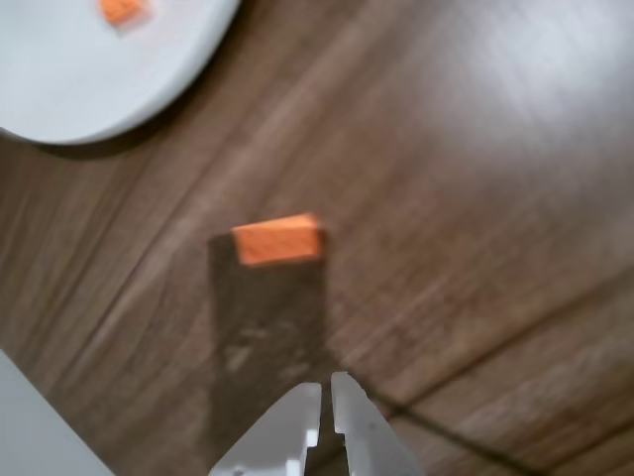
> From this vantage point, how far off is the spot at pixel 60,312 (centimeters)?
21.7 cm
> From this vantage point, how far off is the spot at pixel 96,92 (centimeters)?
15.7 cm
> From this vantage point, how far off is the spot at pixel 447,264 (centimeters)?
13.9 cm
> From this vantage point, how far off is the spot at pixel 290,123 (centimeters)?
14.9 cm
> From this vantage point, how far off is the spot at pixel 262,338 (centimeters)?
17.3 cm
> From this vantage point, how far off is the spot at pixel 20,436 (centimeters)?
23.4 cm
